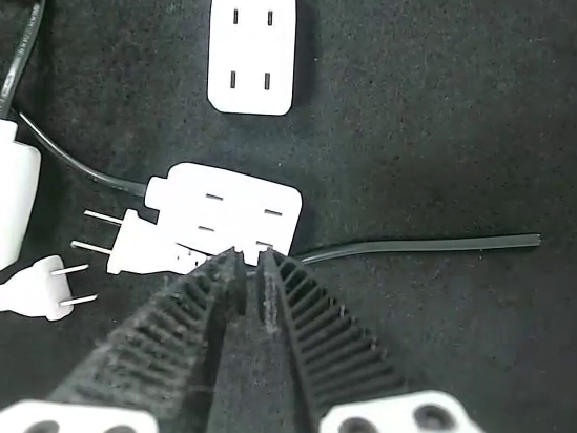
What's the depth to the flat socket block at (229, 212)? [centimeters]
17 cm from the camera.

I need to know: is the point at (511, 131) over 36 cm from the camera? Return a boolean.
false

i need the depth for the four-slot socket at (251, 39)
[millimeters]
Somewhere near 162 mm.

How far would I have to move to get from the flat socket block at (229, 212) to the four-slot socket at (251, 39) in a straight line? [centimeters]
approx 6 cm

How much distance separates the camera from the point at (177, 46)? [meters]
0.18 m.

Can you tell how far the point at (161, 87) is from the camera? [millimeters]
Somewhere near 181 mm.

